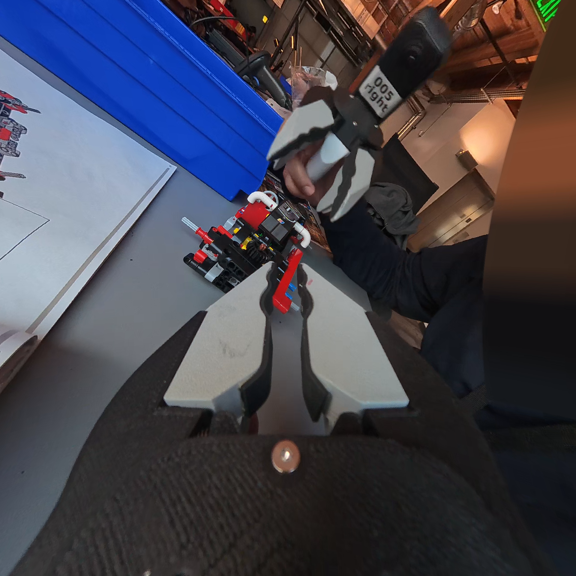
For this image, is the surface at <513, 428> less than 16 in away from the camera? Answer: Yes
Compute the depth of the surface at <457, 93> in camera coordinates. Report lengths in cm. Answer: Approximately 479.6 cm
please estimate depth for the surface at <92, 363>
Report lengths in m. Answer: Approximately 0.121 m
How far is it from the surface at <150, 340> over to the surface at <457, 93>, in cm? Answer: Approximately 697.7 cm
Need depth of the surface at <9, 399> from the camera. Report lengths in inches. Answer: Approximately 3.8 in
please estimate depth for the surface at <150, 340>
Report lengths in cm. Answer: Approximately 14.6 cm
